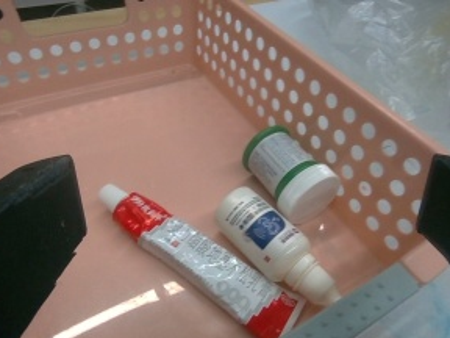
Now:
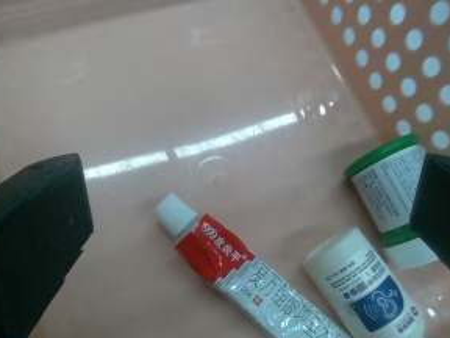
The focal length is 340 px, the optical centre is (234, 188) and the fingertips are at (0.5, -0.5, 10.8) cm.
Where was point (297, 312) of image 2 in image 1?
[209, 252]
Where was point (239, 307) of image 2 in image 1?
[163, 255]
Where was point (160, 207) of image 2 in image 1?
[100, 193]
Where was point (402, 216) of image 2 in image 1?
[278, 174]
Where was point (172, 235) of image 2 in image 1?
[111, 211]
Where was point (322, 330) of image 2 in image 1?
[231, 265]
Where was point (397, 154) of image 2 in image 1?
[269, 136]
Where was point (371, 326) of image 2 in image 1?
[262, 244]
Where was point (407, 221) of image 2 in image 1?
[282, 176]
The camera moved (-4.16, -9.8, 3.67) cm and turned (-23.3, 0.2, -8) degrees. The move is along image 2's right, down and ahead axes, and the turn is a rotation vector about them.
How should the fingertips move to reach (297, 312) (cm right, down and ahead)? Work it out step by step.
Match in image 1: (209, 252)
Lens distortion: small
Corrected for the turn = (209, 252) rotated by (23.3, -0.2, 8) degrees = (209, 108)
Shift in y = 108 − 312 = -204 px
Pixels from centre = 108 − 188 = -80 px
Depth = (focal length × move down − pixels from centre × move ahead) / shift = (340 × (-9.8) − (-80) × 3.67) / (-204) = (-3332 − (-293.6)) / (-204) = -3038.4 / (-204) = 14.9 cm
Right of the camera = (x − centre x) × depth / focal length = (297 − 234) × 14.9 / 340 = 2.8 cm
Down from the camera = (y − centre y) × depth / focal length = (312 − 188) × 14.9 / 340 = 5.4 cm
From the fingertips = (right, down, depth) − fingertips = (2.8, 5.4, 14.9) − (0.5, -0.5, 10.8) = (2.3, 5.9, 4.1) cm
Between the fingers? no
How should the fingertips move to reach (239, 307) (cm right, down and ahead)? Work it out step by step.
Match in image 1: (163, 255)
Lens distortion: small
Corrected for the turn = (163, 255) rotated by (23.3, -0.2, 8) degrees = (162, 104)
Shift in y = 104 − 307 = -203 px
Pixels from centre = 104 − 188 = -84 px
Depth = (focal length × move down − pixels from centre × move ahead) / shift = (340 × (-9.8) − (-84) × 3.67) / (-203) = (-3332 − (-308.28)) / (-203) = -3023.72 / (-203) = 14.9 cm
Right of the camera = (x − centre x) × depth / focal length = (239 − 234) × 14.9 / 340 = 0.2 cm
Down from the camera = (y − centre y) × depth / focal length = (307 − 188) × 14.9 / 340 = 5.2 cm
From the fingertips = (right, down, depth) − fingertips = (0.2, 5.2, 14.9) − (0.5, -0.5, 10.8) = (-0.3, 5.7, 4.1) cm
Between the fingers? no
